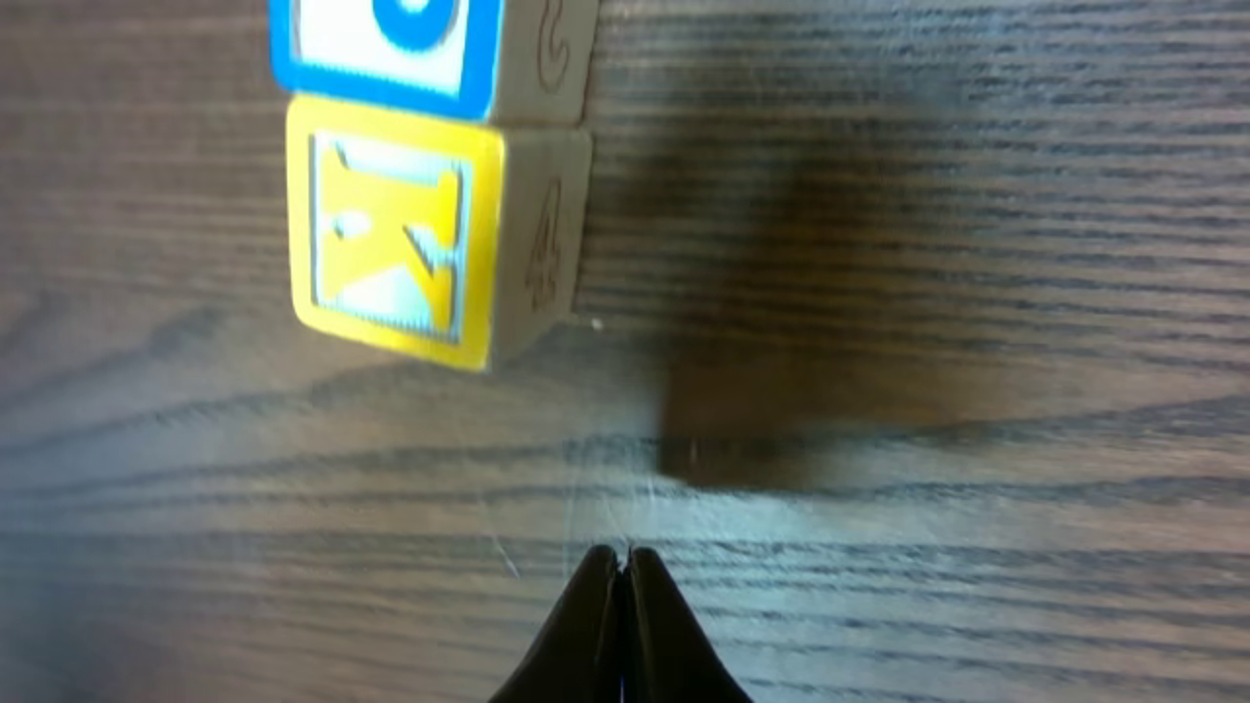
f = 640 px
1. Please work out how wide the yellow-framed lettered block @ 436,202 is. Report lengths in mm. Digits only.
40
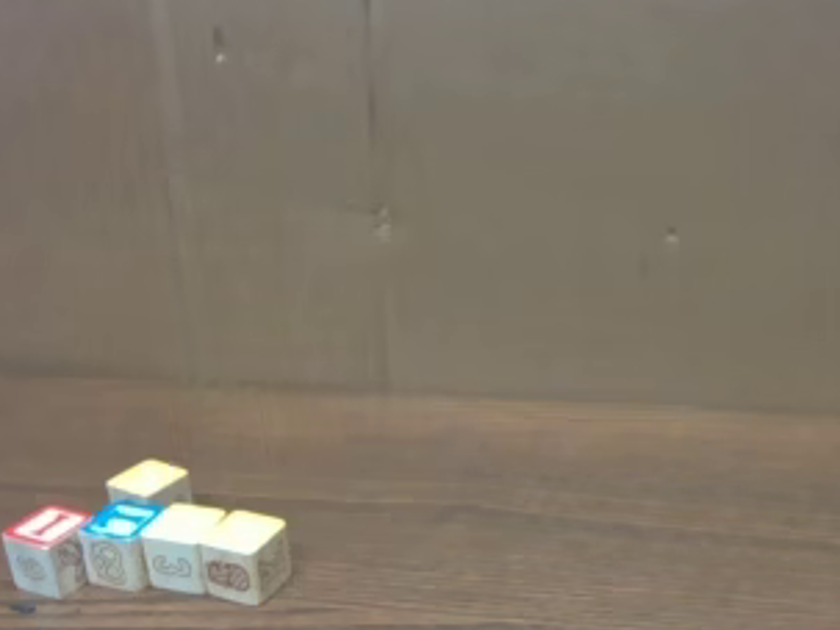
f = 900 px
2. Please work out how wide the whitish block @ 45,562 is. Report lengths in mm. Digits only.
34
